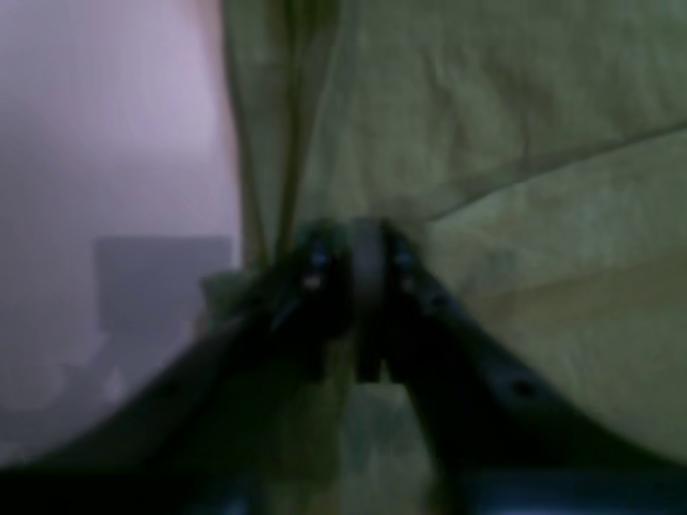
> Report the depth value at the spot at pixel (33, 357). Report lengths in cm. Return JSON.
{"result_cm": 15.2}
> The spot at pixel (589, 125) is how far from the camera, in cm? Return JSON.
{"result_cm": 11.6}
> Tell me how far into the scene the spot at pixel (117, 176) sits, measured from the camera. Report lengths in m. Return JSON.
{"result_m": 0.132}
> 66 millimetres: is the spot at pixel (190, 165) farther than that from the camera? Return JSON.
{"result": true}
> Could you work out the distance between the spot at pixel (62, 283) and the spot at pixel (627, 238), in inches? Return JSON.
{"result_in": 7.7}
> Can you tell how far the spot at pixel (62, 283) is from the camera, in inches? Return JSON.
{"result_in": 5.6}
